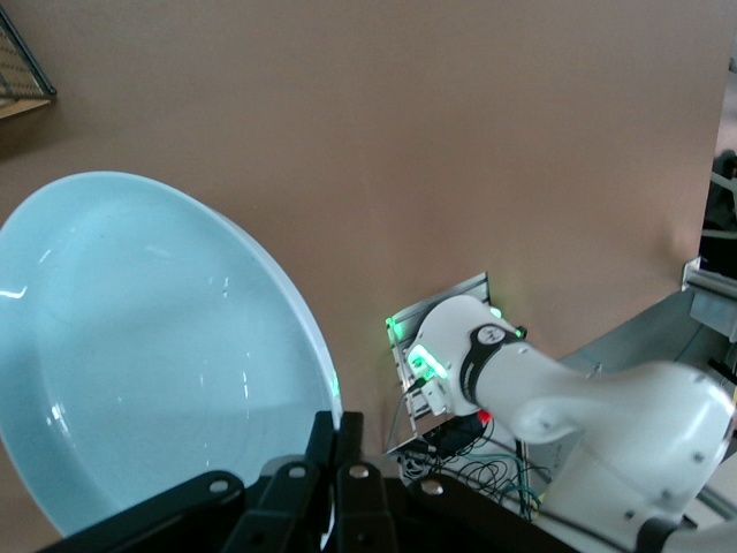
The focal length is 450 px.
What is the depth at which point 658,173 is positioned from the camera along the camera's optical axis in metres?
0.849

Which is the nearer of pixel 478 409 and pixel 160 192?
pixel 160 192

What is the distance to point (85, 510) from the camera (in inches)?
8.57

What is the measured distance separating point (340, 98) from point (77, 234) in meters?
0.421

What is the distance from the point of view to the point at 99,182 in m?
0.163

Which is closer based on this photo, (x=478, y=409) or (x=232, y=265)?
(x=232, y=265)

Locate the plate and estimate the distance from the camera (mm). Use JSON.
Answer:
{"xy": [151, 358], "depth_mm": 203}

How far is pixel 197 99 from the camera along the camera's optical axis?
18.92 inches

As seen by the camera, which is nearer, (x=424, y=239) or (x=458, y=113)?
(x=458, y=113)

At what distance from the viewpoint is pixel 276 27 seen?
1.598 feet

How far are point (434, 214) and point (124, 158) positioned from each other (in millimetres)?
407

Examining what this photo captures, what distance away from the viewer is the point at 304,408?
0.176 m

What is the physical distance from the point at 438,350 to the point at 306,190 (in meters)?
0.308

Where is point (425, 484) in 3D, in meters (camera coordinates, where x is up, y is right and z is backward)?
(-0.051, 0.013, -0.110)

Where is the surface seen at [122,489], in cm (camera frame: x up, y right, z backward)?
(-10.6, -12.5, -22.2)

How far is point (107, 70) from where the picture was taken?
0.438 metres

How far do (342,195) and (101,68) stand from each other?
293mm

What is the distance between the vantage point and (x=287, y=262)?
0.592 m
